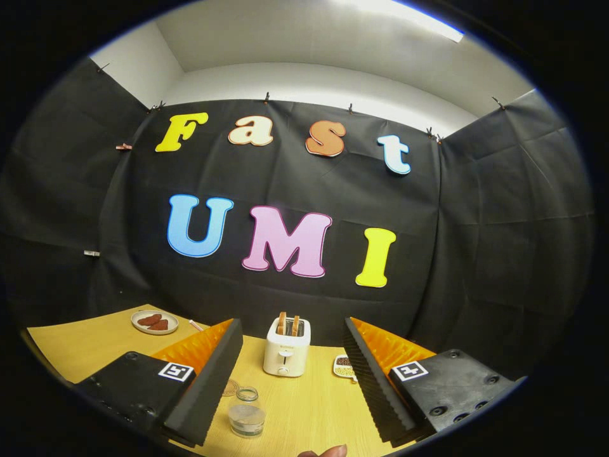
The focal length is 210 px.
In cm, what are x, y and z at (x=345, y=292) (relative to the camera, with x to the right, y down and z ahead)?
(16.6, 29.4, 78.6)

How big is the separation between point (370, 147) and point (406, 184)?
26.0 cm

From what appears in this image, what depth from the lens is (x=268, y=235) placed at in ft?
2.663

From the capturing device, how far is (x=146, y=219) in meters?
0.815

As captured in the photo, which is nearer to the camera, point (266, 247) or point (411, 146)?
point (266, 247)

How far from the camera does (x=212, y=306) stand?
765mm

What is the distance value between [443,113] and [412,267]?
4.127 feet

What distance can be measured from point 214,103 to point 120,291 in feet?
4.371

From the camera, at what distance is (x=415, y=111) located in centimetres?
97.5

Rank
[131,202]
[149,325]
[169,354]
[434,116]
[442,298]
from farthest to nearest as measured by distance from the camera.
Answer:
[434,116], [131,202], [442,298], [149,325], [169,354]

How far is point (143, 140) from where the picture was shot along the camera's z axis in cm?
88.6

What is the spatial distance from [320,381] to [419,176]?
3.368 ft

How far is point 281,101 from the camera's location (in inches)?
36.66

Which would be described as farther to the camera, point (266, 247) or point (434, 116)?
point (434, 116)

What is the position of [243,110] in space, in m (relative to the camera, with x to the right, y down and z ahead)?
(-0.319, -0.740, 0.919)

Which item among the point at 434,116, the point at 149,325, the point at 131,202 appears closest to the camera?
the point at 149,325

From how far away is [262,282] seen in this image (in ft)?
2.573

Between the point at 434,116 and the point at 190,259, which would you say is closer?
the point at 190,259

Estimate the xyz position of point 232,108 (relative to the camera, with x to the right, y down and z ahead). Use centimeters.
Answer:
(-38.6, -77.3, 92.1)

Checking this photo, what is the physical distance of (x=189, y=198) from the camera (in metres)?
0.830

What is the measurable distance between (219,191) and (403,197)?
2.662 ft

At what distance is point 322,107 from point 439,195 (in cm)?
79.1

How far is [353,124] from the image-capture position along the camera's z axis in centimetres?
91.4
